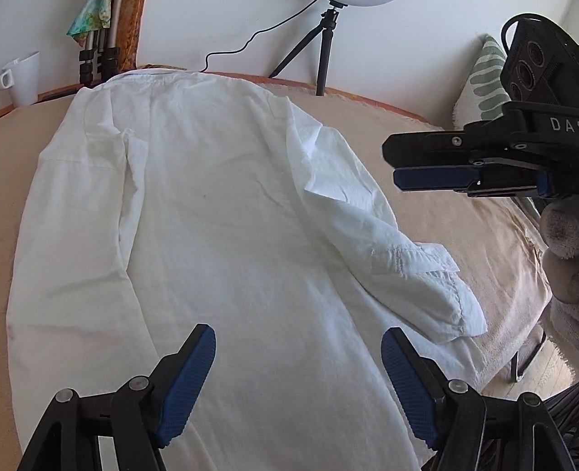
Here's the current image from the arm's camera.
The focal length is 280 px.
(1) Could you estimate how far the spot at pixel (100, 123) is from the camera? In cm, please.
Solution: approximately 24.0cm
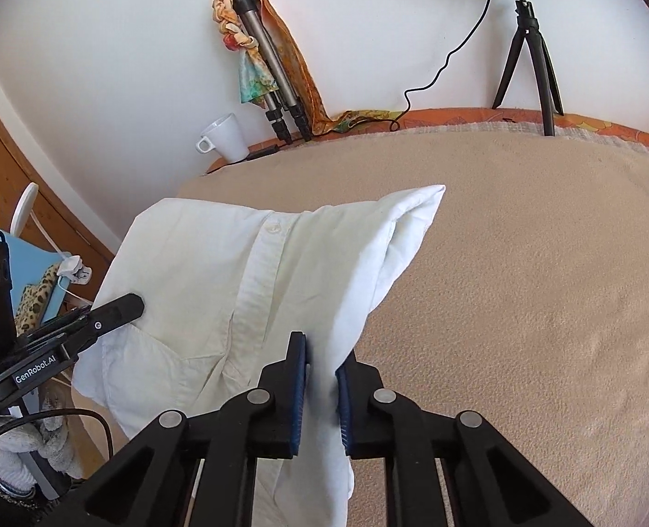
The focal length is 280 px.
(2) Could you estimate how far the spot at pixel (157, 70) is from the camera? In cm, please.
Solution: approximately 45.9cm
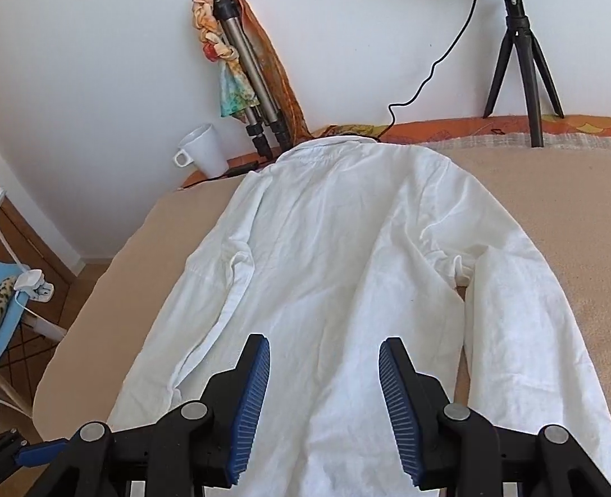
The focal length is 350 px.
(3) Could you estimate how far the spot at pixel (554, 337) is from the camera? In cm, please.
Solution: approximately 19.0cm
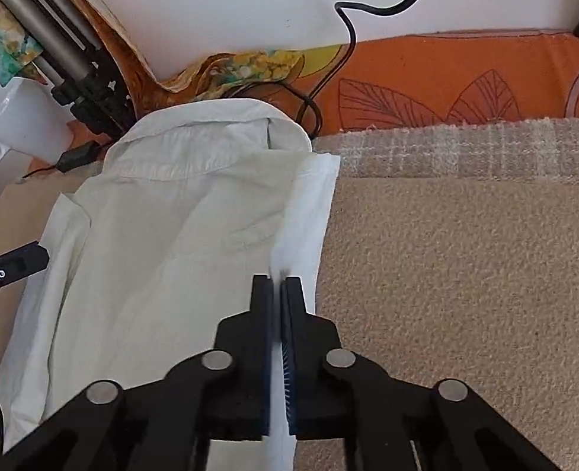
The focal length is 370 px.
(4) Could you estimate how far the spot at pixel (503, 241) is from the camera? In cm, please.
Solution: approximately 12.2cm
